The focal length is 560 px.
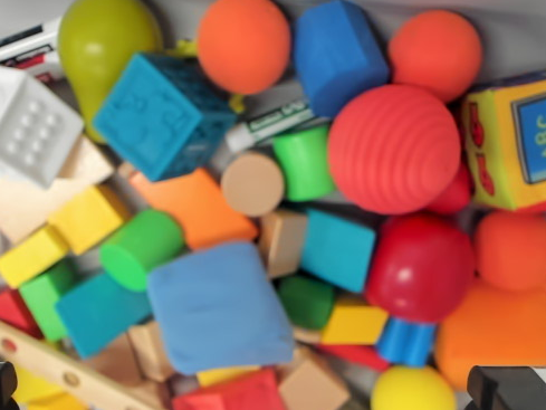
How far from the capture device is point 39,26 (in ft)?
1.257

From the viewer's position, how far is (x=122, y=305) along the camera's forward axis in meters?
0.405

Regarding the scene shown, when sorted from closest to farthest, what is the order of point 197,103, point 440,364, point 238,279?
point 197,103, point 238,279, point 440,364

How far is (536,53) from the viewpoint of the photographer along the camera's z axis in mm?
409

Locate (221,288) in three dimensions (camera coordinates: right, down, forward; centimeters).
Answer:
(-3.2, 5.3, 35.4)

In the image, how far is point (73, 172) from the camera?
0.395 m

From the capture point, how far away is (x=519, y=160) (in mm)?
354

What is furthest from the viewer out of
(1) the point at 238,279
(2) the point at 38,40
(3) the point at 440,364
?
(3) the point at 440,364

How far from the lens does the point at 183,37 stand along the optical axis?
39.9 centimetres

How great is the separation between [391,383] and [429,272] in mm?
107

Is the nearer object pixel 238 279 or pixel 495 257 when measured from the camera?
pixel 238 279

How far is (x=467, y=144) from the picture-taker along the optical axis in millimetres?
392

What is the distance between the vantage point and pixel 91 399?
15.25 inches

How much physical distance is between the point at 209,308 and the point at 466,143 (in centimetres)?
20.6

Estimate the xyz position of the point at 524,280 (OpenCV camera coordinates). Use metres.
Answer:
(0.177, 0.054, 0.401)

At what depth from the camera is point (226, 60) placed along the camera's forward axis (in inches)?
13.62

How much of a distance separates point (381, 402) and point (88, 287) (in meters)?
0.232

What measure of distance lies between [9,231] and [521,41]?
385mm

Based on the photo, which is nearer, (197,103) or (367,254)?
(197,103)

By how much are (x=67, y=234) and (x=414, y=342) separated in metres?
0.263

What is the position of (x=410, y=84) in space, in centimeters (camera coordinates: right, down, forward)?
(8.8, -7.7, 36.9)

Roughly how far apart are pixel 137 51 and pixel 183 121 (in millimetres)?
59

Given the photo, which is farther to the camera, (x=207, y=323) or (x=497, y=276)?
(x=497, y=276)
